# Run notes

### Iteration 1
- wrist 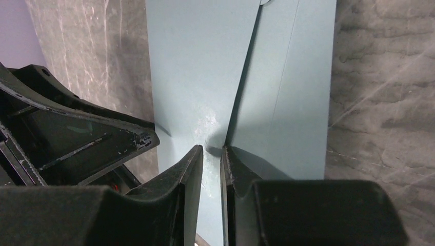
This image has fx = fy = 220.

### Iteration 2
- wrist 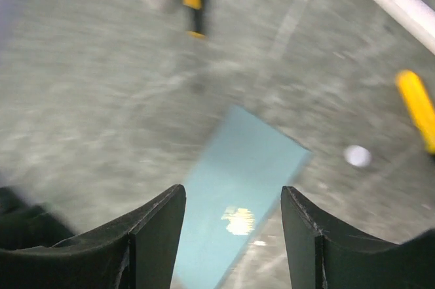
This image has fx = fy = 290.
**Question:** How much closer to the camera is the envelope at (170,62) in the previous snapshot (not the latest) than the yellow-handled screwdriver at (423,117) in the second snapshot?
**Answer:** 0.105 m

